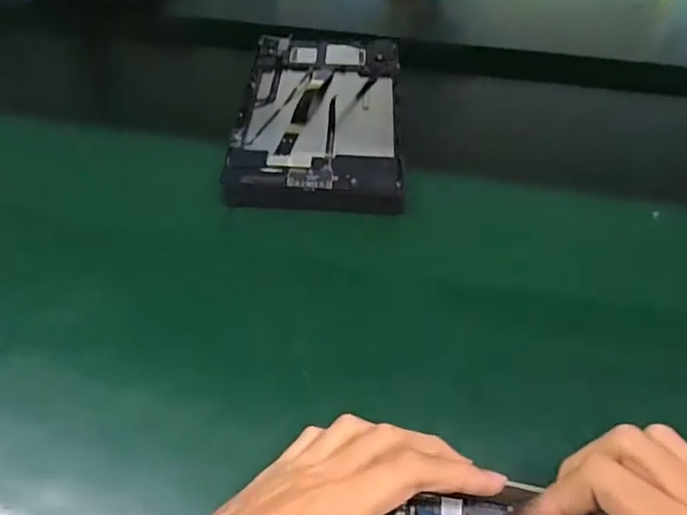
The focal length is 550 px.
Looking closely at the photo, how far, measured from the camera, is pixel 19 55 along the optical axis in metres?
0.848

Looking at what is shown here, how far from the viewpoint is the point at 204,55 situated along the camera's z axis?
100.4 centimetres

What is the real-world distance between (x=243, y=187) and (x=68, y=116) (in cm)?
66.4

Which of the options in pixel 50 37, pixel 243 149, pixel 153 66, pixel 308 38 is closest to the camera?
pixel 243 149

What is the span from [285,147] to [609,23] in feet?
2.551

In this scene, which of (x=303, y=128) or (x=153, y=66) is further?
(x=153, y=66)

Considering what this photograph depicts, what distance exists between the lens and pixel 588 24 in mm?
991

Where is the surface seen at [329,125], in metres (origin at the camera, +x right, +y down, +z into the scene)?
(-0.014, -0.121, 0.499)

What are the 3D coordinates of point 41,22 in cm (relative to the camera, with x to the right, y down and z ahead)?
(-48.9, -38.1, 84.6)

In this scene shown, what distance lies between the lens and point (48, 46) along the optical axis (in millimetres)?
867

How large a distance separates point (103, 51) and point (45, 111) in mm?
145

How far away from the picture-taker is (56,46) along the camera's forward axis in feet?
2.871

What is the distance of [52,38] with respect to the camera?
2.842 feet

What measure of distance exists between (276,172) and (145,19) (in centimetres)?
64.6

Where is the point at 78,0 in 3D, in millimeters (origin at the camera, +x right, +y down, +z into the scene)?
(-435, -421, 858)

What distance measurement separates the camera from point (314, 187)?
1.460 ft

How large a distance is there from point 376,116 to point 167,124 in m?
0.632

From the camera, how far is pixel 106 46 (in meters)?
0.917

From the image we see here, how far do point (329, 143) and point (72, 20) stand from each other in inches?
25.65

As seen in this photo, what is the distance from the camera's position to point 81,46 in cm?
89.5

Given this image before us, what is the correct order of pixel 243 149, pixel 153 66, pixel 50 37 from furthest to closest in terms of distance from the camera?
pixel 153 66, pixel 50 37, pixel 243 149

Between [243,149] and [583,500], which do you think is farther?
[243,149]

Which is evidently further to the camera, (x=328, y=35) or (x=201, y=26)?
(x=201, y=26)
